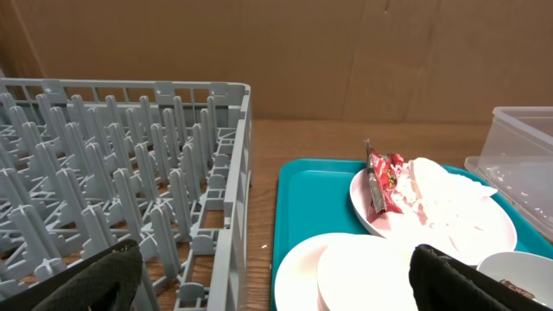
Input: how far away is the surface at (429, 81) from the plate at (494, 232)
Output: 36 centimetres.
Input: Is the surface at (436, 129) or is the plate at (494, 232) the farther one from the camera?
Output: The surface at (436, 129).
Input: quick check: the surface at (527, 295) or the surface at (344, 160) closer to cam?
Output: The surface at (527, 295).
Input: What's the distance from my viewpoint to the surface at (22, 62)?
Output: 55 centimetres.
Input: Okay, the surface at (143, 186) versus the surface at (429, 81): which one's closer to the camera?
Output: The surface at (143, 186).
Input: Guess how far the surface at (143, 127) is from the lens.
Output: 49 centimetres.
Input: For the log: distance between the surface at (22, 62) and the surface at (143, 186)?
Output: 46 centimetres.
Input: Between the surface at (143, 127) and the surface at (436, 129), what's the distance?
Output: 59 centimetres.
